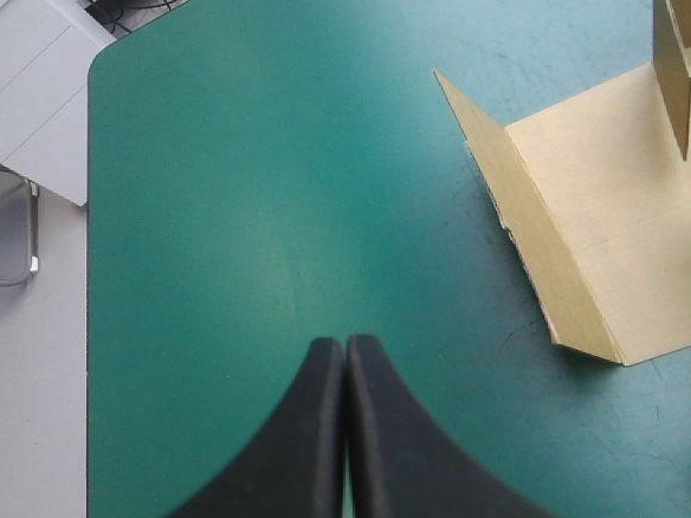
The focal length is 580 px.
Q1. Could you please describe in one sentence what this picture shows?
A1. A dark gripper reaches over a green surface with an open, partly folded piece of brown cardboard at the right and pale grey and white surfaces at the left.

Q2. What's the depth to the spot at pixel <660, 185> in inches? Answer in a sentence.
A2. I'd say 14.0 inches.

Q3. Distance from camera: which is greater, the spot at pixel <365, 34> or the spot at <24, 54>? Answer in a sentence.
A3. I think the spot at <24, 54>.

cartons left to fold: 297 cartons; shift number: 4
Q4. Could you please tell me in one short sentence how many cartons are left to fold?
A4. There are 297 cartons left to fold.

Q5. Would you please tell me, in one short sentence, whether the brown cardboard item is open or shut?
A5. The brown cardboard item is open.

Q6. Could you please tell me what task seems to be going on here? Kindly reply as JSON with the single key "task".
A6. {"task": "handling or folding a piece of brown cardboard on a green surface"}

